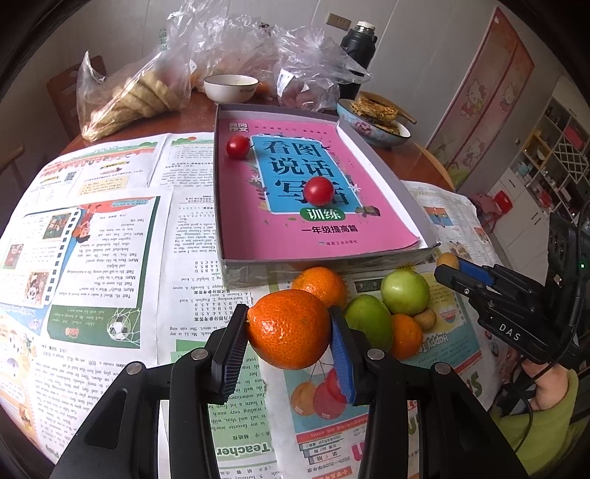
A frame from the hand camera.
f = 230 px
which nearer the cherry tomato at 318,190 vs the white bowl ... cherry tomato
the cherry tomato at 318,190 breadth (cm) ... 3.1
